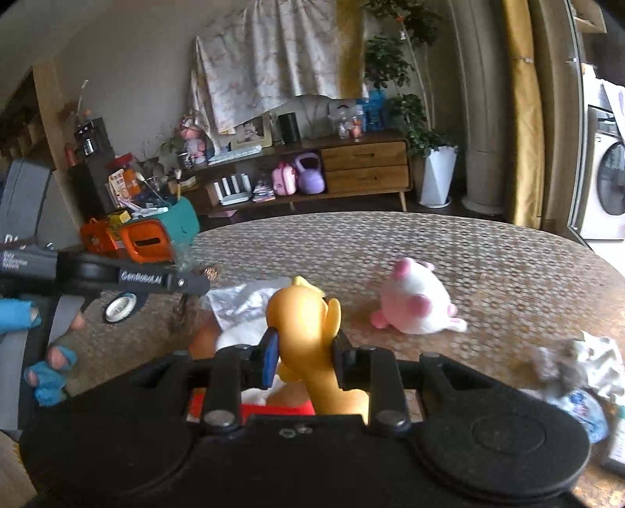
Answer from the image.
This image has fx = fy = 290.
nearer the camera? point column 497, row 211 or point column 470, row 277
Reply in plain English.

Of point column 497, row 211 and point column 470, row 277, the shallower in depth is point column 470, row 277.

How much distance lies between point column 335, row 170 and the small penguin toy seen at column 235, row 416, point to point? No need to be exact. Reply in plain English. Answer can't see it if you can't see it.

can't see it

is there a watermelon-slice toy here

Nope

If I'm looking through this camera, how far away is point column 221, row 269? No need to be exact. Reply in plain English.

The camera's distance to point column 221, row 269 comes out to 26 inches.

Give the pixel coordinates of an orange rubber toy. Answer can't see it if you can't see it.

column 303, row 313

